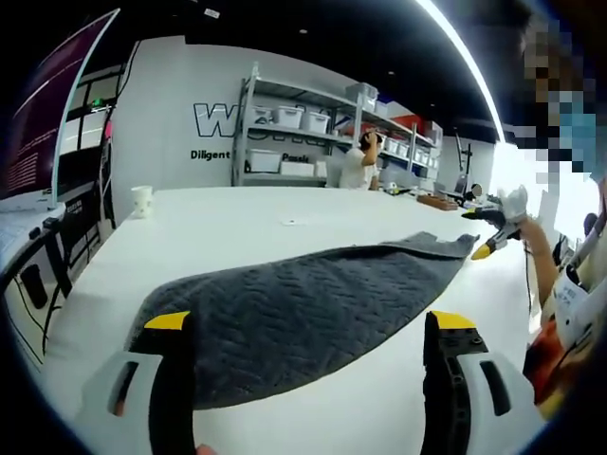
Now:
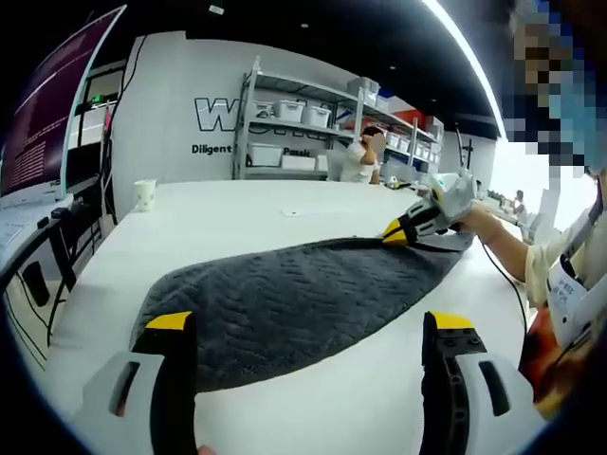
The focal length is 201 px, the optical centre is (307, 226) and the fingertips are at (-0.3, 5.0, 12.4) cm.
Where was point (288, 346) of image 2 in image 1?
[285, 365]
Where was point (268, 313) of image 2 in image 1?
[264, 329]
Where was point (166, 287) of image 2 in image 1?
[159, 300]
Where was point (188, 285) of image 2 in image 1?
[182, 299]
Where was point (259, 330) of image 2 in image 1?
[254, 347]
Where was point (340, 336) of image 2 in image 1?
[338, 353]
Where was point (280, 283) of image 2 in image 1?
[276, 298]
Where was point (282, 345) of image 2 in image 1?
[278, 364]
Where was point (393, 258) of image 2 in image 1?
[393, 268]
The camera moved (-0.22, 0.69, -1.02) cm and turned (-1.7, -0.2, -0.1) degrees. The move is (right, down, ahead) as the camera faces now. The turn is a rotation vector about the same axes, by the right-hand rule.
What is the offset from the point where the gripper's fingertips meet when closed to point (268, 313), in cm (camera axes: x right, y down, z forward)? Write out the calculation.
In image 1: (264, 329)
Lens distortion: too large to triangulate
Depth by eye ≈ 19.0 cm
Right of the camera ≈ -3.9 cm
Down from the camera ≈ 8.8 cm
Offset = (right, down, depth) - fingertips = (-3.9, 8.8, 19.0) - (-0.3, 5.0, 12.4) = (-3.6, 3.8, 6.6) cm
Between the fingers? no
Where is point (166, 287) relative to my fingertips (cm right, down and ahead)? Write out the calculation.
In image 1: (159, 300)
Lens distortion: too large to triangulate
Depth by eye ≈ 18.4 cm
Right of the camera ≈ -16.3 cm
Down from the camera ≈ 7.1 cm
Offset = (right, down, depth) - fingertips = (-16.3, 7.1, 18.4) - (-0.3, 5.0, 12.4) = (-16.0, 2.1, 6.0) cm
Between the fingers? no
